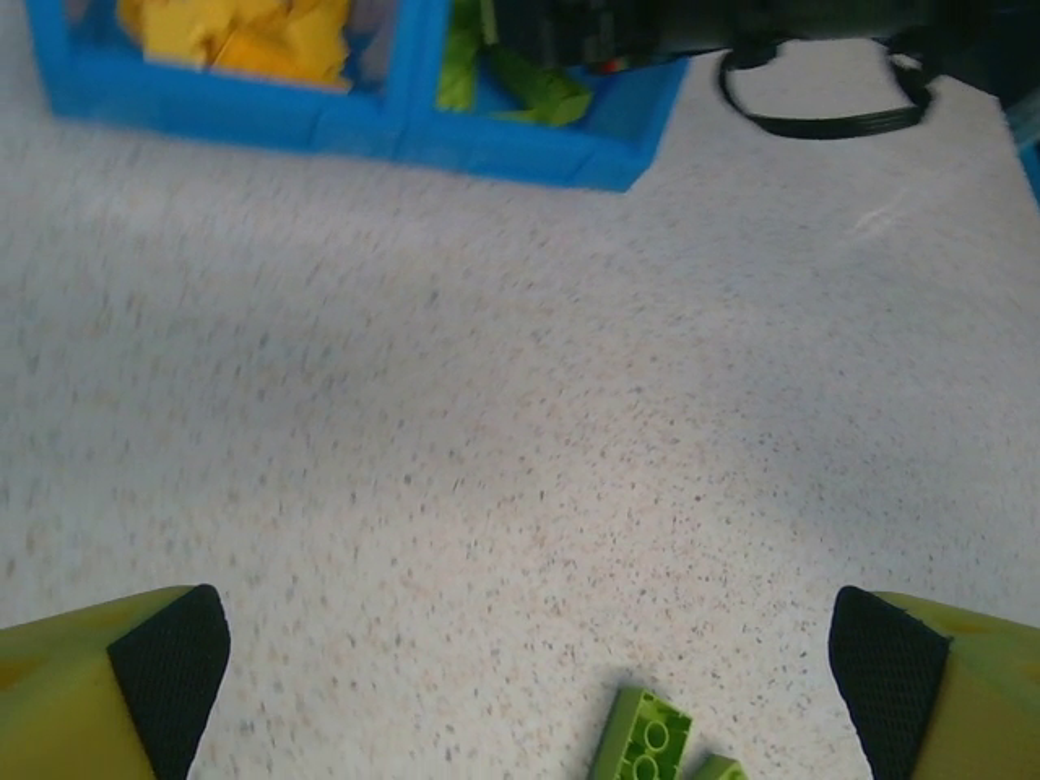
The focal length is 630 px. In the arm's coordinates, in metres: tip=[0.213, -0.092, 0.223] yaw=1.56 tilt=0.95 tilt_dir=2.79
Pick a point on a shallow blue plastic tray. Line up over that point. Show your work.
Shallow blue plastic tray: at (95, 73)
Going straight down, the gripper lands at: (322, 642)
Offset right in the picture ≈ -0.125 m
Offset up in the picture ≈ 0.215 m
Picture right, in the arm's axes = (cos(yaw), sin(yaw)) = (cos(1.56), sin(1.56)) = (0.011, 1.000)
Picture up, in the arm's axes = (-sin(yaw), cos(yaw)) = (-1.000, 0.011)
Move = offset right · picture right + offset up · picture up = -0.125 · (0.011, 1.000) + 0.215 · (-1.000, 0.011) = (-0.216, -0.123) m
Target = tip + move = (0.213, -0.092) + (-0.216, -0.123) = (-0.003, -0.215) m
Length of the move = √((-0.216)² + (-0.123)²) = 0.249 m
Lined up to begin with (within 0.02 m)? 0.249 ≥ 0.02, so no
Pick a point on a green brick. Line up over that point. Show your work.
Green brick: at (647, 732)
Going straight down, the gripper lands at: (322, 642)
Offset right in the picture ≈ 0.156 m
Offset up in the picture ≈ -0.038 m
Picture right, in the arm's axes = (cos(yaw), sin(yaw)) = (cos(1.56), sin(1.56)) = (0.011, 1.000)
Picture up, in the arm's axes = (-sin(yaw), cos(yaw)) = (-1.000, 0.011)
Move = offset right · picture right + offset up · picture up = 0.156 · (0.011, 1.000) + (-0.038) · (-1.000, 0.011) = (0.040, 0.156) m
Target = tip + move = (0.213, -0.092) + (0.040, 0.156) = (0.253, 0.064) m
Length of the move = √(0.040² + 0.156²) = 0.161 m
Lined up to begin with (within 0.02 m)? 0.161 ≥ 0.02, so no
